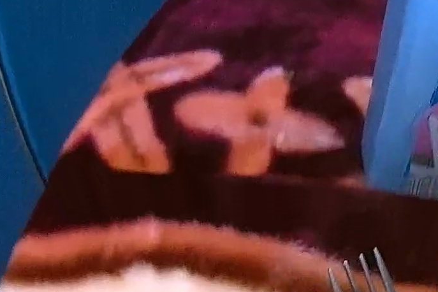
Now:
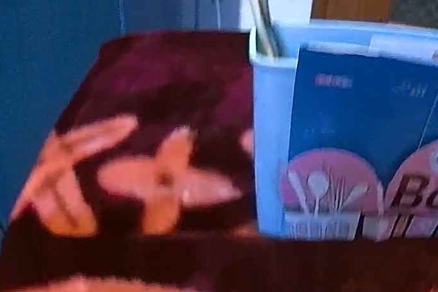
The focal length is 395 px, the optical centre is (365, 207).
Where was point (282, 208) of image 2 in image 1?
[408, 158]
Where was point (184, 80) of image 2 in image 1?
[272, 23]
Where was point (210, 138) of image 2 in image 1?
[307, 82]
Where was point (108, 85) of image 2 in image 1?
[185, 20]
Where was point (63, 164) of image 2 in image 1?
[133, 93]
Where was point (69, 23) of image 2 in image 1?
out of view
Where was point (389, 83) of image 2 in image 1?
out of view
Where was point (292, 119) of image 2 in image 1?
out of view
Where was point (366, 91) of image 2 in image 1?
out of view
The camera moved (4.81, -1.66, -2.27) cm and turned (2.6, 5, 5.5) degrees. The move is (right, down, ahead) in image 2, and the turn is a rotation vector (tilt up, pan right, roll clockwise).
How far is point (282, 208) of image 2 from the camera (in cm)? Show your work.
In image 1: (408, 158)
Lens distortion: small
With the camera's turn undone = (408, 158) rotated by (-2.6, -5, -5.5) degrees = (369, 174)
Disparity in x = 369 − 282 = 87 px
Pixels from centre = 369 − 365 = 4 px
Depth = (focal length × move right − pixels from centre × move ahead) / disparity = (395 × 4.81 − 4 × (-2.27)) / 87 = (1899.95 − (-9.08)) / 87 = 1909.03 / 87 = 21.9 cm
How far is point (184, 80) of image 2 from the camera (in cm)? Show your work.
In image 1: (272, 23)
Lens distortion: too large to triangulate
Depth by eye ≈ 33.0 cm
